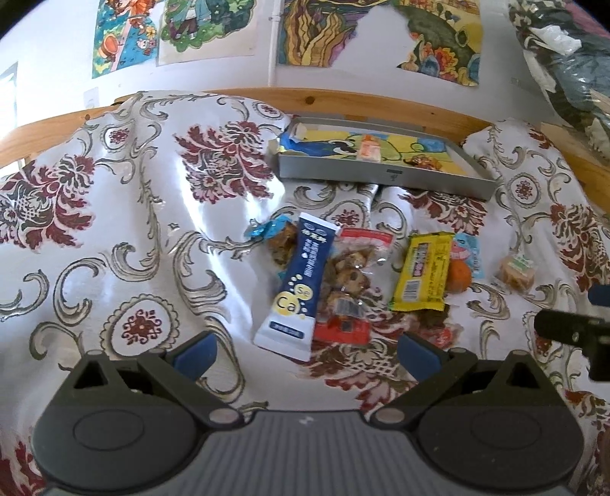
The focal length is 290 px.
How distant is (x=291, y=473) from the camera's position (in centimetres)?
4.2

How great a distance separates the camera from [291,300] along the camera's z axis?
0.233m

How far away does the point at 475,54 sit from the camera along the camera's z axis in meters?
0.488

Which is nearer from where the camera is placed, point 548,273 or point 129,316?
point 129,316

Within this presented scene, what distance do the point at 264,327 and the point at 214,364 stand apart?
4.8 centimetres

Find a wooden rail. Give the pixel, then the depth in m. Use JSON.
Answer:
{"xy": [362, 103], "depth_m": 0.537}

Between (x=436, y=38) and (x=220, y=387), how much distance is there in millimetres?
815

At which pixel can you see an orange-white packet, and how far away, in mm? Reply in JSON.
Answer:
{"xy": [369, 150], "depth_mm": 418}

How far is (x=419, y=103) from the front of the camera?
0.529 metres

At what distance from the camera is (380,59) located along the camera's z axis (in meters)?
0.529

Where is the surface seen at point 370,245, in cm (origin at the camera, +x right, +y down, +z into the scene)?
(6.6, -2.1, 29.2)

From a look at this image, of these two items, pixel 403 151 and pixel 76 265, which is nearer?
pixel 76 265

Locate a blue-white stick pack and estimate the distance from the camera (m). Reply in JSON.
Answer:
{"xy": [294, 290], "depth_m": 0.240}

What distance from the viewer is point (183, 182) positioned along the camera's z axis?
29.6cm

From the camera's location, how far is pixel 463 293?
0.919 feet

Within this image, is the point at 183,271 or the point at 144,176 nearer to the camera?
the point at 183,271

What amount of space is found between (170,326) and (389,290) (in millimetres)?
215

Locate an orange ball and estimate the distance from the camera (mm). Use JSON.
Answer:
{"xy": [459, 277], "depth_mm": 278}

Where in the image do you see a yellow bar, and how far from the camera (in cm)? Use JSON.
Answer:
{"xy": [423, 271], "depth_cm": 27.4}

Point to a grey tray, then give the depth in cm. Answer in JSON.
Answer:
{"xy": [381, 177], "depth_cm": 38.4}

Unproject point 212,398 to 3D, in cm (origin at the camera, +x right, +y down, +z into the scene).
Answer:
(-2.5, 3.5, 6.6)

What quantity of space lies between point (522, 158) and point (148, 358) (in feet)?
1.966

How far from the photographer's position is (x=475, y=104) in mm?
567
